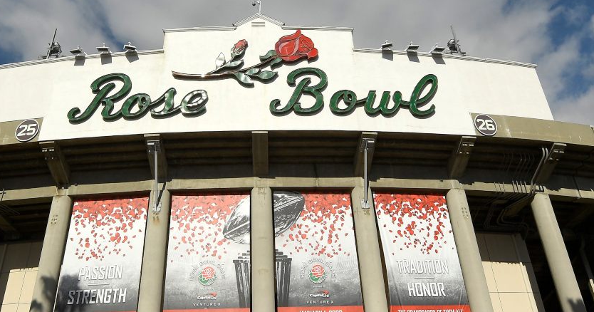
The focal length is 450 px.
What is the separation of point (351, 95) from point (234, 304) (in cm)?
1024

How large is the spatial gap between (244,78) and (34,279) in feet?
47.6

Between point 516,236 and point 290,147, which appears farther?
point 516,236

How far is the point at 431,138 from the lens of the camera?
20471 millimetres

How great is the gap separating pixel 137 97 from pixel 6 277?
38.8 feet

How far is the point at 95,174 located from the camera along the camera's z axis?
2041cm

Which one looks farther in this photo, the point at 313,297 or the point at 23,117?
the point at 23,117

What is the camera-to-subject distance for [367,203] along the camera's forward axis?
1986 cm

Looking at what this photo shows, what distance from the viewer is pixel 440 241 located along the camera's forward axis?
19.7 m

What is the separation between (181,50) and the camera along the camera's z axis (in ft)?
70.7

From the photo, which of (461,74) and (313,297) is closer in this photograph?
(313,297)

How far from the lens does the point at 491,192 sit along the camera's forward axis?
2141 cm

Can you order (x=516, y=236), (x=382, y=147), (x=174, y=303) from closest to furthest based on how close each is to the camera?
(x=174, y=303)
(x=382, y=147)
(x=516, y=236)

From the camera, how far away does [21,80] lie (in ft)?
74.7

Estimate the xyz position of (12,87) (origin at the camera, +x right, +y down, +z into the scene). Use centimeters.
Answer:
(-1441, -344, 2264)

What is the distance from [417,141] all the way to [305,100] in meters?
5.40

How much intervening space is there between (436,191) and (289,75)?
860 centimetres

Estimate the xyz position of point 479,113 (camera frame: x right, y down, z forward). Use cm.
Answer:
(858, -198, 2173)

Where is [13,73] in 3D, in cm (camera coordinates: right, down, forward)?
(-1461, -423, 2304)

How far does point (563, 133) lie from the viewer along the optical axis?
21188 millimetres

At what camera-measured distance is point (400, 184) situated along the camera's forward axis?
2079 cm

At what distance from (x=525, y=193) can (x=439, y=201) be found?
13.9 feet

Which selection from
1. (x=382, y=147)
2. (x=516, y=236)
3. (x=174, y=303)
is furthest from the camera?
(x=516, y=236)
